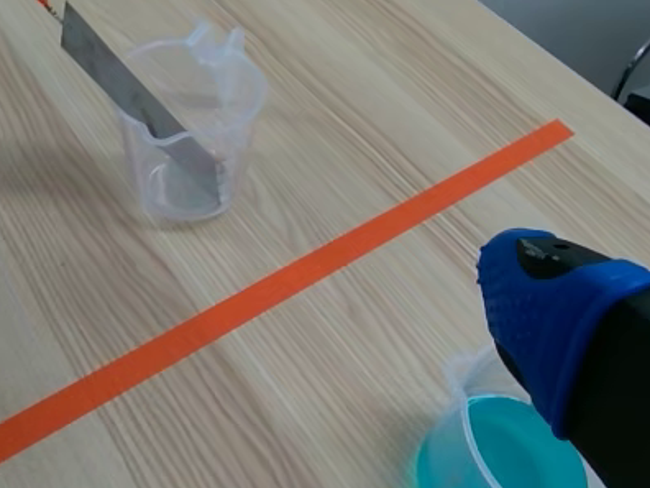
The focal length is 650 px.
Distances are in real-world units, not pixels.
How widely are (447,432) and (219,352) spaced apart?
0.138 meters

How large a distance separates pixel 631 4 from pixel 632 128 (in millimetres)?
534

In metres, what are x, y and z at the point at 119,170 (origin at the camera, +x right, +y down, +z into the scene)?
(-0.143, -0.051, 0.438)

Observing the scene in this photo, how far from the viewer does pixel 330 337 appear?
1.270 ft

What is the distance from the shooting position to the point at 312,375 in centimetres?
37.2

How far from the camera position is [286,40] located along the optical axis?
21.35 inches

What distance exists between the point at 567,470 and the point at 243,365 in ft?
0.581

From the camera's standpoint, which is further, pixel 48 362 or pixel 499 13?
pixel 499 13

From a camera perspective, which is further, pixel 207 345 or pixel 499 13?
pixel 499 13

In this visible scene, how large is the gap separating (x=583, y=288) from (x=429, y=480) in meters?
0.256

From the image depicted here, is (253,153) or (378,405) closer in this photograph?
(378,405)

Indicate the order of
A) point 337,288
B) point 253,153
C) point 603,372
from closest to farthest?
point 603,372
point 337,288
point 253,153

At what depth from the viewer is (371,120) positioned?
1.642ft

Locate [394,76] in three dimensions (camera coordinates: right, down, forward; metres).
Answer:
(0.057, -0.138, 0.535)

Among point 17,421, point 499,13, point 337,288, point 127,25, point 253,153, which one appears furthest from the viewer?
point 499,13

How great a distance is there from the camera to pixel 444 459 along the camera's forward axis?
0.301 meters

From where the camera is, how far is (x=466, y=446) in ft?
0.896

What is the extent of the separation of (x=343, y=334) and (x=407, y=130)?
18.6 cm

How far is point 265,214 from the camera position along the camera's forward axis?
434 millimetres

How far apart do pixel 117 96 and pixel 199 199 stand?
79 millimetres

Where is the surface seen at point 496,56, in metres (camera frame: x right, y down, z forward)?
(0.148, -0.163, 0.567)

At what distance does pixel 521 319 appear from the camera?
0.104 meters

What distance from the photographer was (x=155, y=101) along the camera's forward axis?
0.372 m
